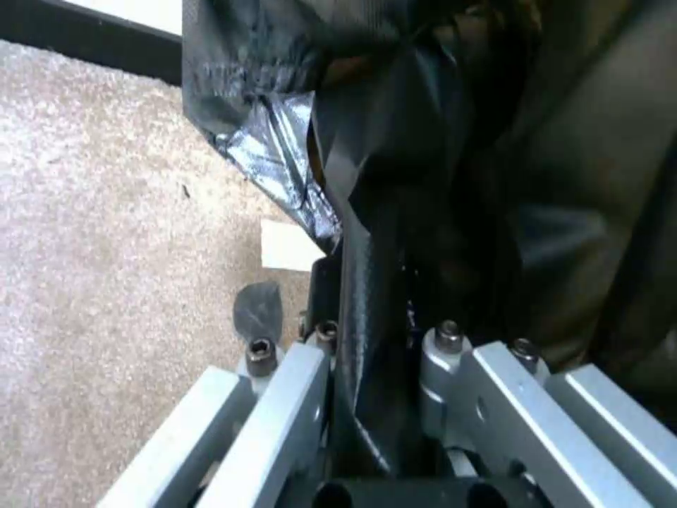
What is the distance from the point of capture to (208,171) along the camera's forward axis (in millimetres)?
419

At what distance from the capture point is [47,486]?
0.822ft

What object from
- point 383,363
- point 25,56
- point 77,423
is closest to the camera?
point 383,363

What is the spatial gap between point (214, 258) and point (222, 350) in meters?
0.080

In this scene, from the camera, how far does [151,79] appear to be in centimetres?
45.2

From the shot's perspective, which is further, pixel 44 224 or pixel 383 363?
pixel 44 224

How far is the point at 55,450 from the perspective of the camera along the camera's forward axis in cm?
25.9

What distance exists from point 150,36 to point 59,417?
13.46 inches

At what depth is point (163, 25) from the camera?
0.424 meters

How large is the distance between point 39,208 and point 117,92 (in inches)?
5.94

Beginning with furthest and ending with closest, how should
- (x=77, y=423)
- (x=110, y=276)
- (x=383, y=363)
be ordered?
(x=110, y=276) > (x=77, y=423) > (x=383, y=363)

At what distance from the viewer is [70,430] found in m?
0.266

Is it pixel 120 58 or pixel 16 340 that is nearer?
pixel 16 340

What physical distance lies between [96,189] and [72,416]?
0.588ft

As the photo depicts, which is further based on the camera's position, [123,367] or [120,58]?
[120,58]

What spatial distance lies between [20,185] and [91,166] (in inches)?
2.39

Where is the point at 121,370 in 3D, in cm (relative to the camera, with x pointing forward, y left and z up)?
(29.4, 18.4, -7.2)

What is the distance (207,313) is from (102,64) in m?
0.297

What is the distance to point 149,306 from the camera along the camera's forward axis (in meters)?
0.324

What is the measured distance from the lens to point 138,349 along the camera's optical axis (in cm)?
30.5

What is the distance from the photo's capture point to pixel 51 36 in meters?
0.409

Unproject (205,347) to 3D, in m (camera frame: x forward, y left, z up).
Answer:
(0.324, 0.123, -0.063)

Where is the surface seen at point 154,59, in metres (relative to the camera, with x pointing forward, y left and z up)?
(0.443, 0.235, 0.192)
